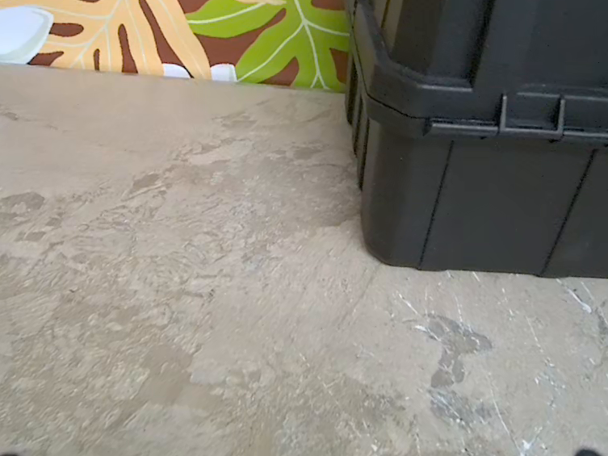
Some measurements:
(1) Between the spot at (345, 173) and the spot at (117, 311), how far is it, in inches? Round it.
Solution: ~7in
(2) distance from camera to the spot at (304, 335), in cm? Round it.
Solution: ~27cm
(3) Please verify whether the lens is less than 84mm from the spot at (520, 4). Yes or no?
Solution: no
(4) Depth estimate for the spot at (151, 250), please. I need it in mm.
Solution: ~306mm
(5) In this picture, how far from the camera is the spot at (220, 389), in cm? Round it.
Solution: ~25cm
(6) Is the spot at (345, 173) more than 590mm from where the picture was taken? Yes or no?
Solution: no
